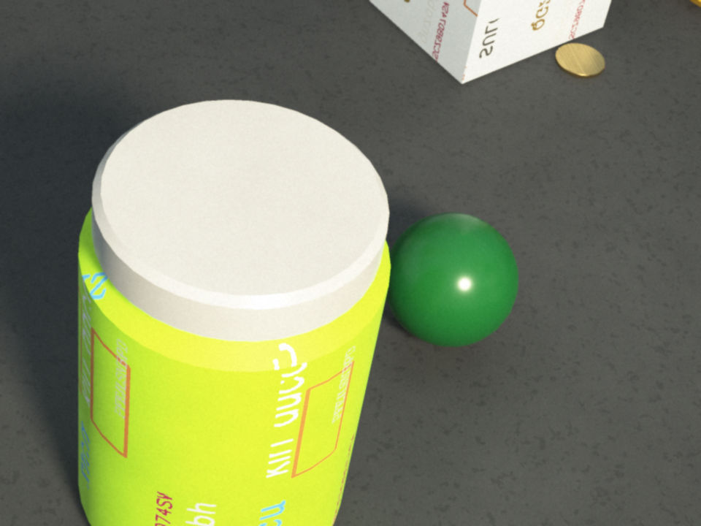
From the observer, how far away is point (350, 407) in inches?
14.83

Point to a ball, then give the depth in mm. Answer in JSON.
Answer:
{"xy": [451, 279], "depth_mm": 455}

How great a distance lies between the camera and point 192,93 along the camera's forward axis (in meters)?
0.555

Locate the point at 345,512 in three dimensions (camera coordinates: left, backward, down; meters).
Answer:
(0.002, -0.436, 0.073)

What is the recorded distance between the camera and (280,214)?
13.64 inches

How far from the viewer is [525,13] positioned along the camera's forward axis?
57.4cm

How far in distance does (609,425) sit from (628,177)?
0.391 ft

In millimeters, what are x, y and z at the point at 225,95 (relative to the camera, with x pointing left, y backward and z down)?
(46, -557, -62)

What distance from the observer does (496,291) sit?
459 mm

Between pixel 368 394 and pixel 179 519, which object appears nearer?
pixel 179 519

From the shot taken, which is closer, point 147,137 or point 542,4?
point 147,137

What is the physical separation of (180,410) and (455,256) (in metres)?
0.133

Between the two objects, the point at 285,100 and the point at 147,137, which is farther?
the point at 285,100

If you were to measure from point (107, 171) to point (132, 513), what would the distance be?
0.313 feet

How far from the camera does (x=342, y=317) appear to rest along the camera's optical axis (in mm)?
349

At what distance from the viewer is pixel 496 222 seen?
1.734 ft

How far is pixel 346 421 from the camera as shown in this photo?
1.247 feet

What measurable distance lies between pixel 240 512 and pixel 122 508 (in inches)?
1.32

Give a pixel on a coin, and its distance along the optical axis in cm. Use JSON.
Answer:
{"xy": [580, 61], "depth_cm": 59.6}
